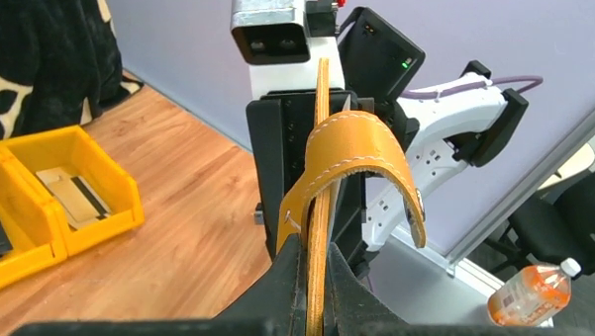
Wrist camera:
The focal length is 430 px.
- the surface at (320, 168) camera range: 13 centimetres.
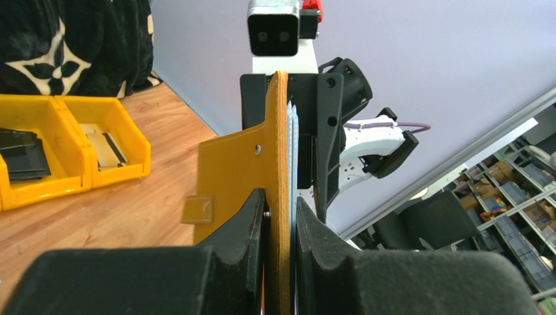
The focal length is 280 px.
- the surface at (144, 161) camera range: 59 centimetres.
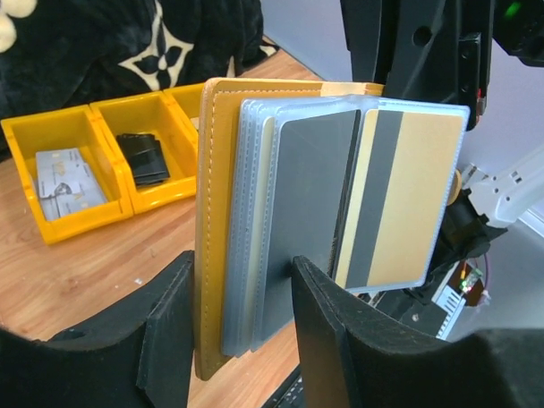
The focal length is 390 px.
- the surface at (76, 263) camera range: 50 centimetres.
